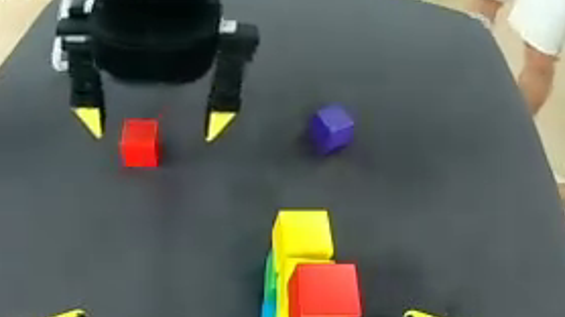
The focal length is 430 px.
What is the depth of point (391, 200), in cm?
38.6
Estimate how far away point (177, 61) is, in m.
0.200
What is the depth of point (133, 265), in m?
0.318
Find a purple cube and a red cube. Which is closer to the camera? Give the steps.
Purple cube: pixel (332, 127), depth ~ 39.5 cm
Red cube: pixel (322, 285), depth ~ 20.4 cm
Compare the depths: 20.4 < 39.5
Answer: red cube
